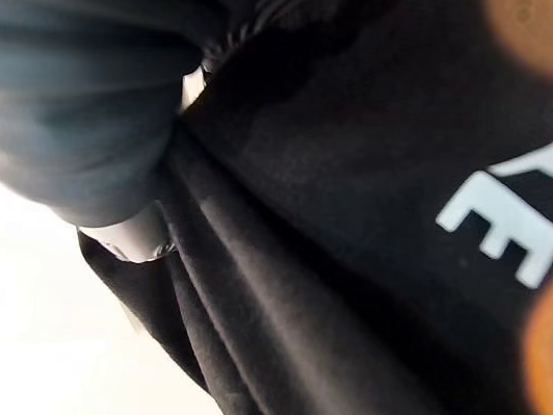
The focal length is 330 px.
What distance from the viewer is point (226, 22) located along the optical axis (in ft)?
0.206

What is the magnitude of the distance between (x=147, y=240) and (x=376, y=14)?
0.079 meters

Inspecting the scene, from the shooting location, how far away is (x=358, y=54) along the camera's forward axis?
3.30 inches

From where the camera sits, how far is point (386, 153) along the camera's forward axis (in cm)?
8.0

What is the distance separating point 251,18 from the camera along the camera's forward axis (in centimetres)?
7.2

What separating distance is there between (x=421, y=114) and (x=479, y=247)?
32mm

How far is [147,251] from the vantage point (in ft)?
0.287

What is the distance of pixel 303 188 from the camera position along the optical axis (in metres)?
0.076

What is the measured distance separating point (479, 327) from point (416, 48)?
62 mm

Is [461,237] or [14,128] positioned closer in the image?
[14,128]

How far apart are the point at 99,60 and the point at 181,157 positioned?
0.031 metres

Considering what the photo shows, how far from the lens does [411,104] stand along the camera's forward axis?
8.2cm

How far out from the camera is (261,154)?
0.079 meters

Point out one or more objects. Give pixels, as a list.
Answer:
- cloth (354, 224)

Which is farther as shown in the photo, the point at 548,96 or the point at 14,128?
the point at 548,96

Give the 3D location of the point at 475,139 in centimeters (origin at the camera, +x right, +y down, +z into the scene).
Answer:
(4.4, -1.5, 7.7)

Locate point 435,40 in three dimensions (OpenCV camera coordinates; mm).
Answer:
(36, -38, 80)

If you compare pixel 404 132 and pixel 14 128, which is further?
pixel 404 132
